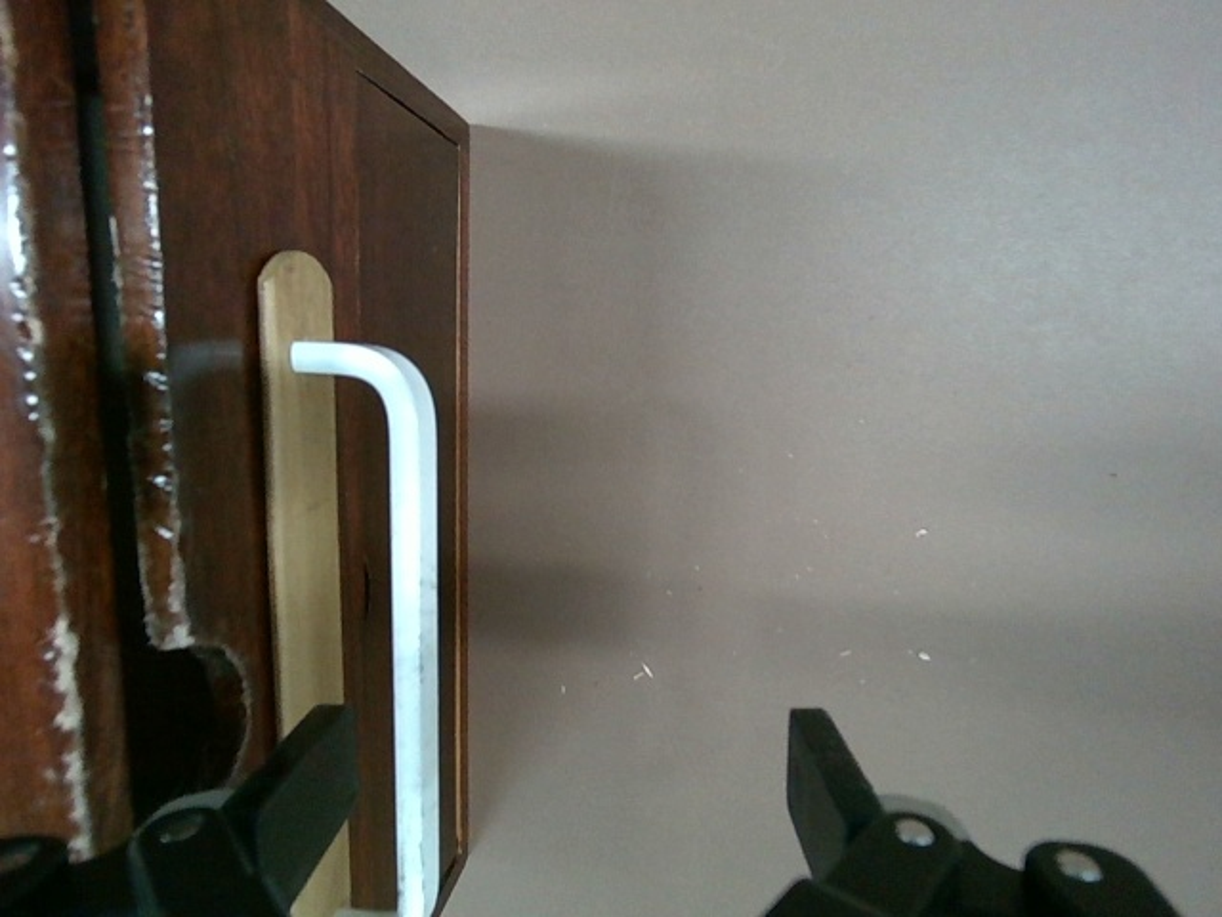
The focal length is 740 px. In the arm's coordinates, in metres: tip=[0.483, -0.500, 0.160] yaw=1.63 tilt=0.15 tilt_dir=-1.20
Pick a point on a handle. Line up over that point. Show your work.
Handle: at (379, 367)
Where the gripper would land: (649, 555)
Error right in the image: about -0.046 m
Error up in the image: about 0.085 m
Image right, in the arm's axes = (cos(yaw), sin(yaw)) = (cos(1.63), sin(1.63)) = (-0.059, 0.998)
Image up, in the arm's axes = (-sin(yaw), cos(yaw)) = (-0.998, -0.059)
Move = error right * image right + error up * image up = -0.046 * (-0.059, 0.998) + 0.085 * (-0.998, -0.059) = (-0.082, -0.051) m
New position = tip + move = (0.483, -0.500) + (-0.082, -0.051) = (0.401, -0.551) m
Distance to move = sqrt((-0.082)^2 + (-0.051)^2) = 0.097 m
Lined up already (within 0.02 m)? 0.097 >= 0.02, so no
